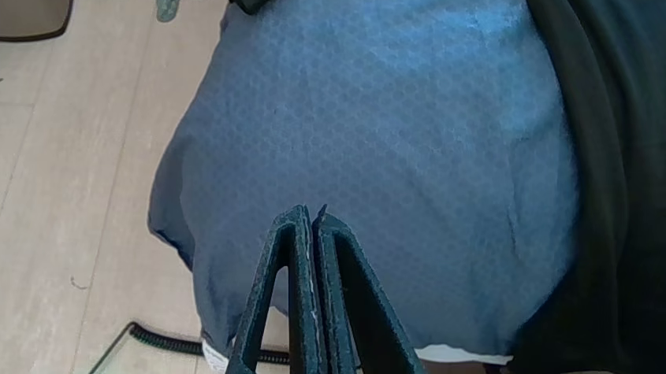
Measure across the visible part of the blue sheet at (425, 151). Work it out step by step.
Actual size: about 26.9 cm
Endpoints: (167, 148), (573, 154)
Apparent size = sqrt((573 - 167)^2 + (154 - 148)^2) = 406 px
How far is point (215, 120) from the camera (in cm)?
34.1
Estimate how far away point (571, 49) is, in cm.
29.1
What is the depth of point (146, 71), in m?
1.142
